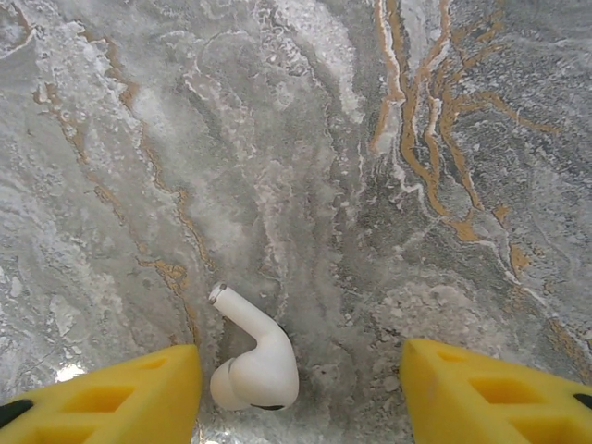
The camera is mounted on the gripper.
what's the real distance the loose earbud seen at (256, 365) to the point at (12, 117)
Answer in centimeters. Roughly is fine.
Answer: 10 cm
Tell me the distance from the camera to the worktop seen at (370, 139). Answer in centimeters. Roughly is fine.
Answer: 10 cm
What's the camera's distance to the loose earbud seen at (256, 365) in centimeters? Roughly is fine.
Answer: 9 cm
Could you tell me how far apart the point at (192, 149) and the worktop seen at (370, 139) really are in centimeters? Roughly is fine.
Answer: 5 cm
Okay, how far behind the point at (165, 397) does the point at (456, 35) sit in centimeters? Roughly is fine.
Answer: 2 cm
